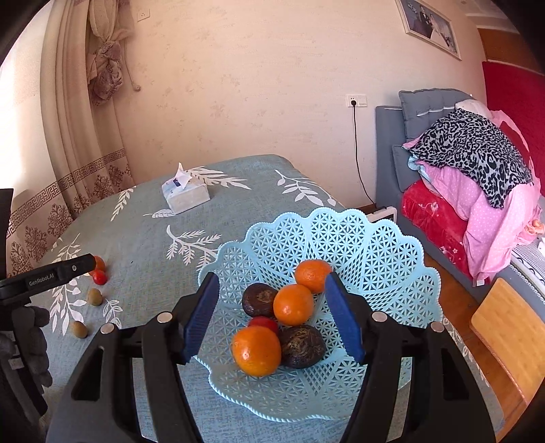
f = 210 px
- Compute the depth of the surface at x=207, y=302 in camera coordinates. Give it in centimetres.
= 9.6
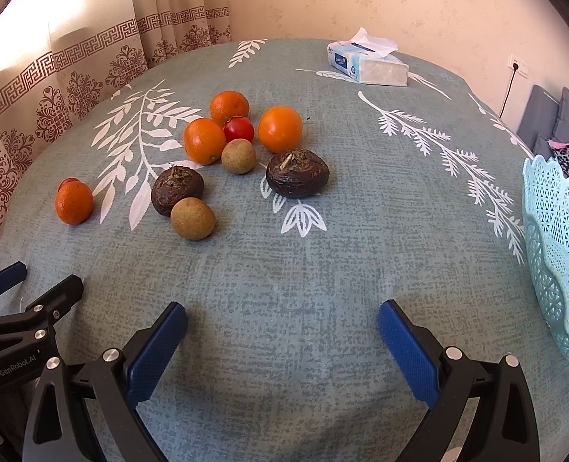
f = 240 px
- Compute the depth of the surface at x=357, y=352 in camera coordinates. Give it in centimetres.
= 9.5
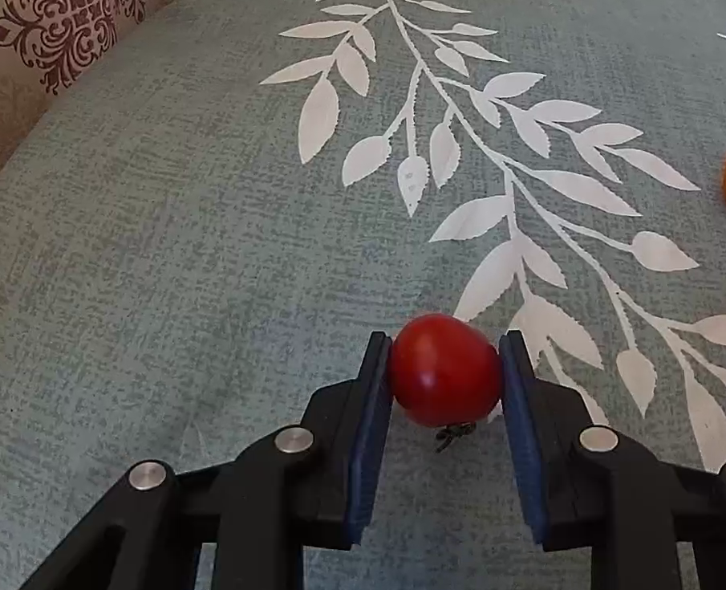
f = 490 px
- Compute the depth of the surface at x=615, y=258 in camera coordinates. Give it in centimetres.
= 16.4
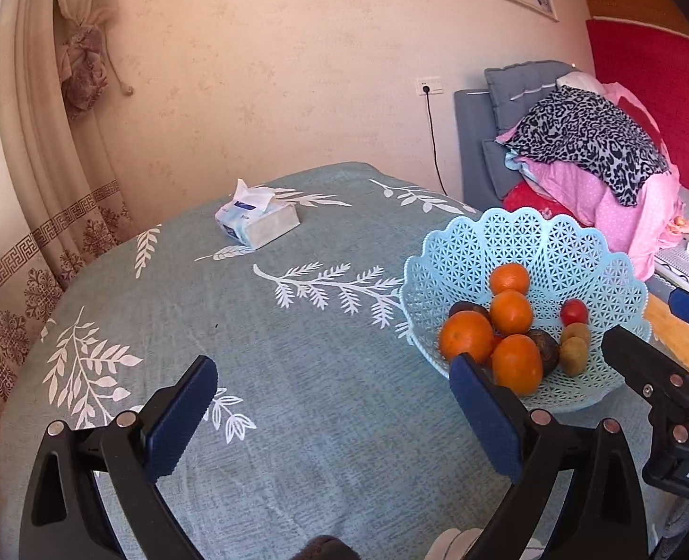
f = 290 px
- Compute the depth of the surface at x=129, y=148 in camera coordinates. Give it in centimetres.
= 84.5
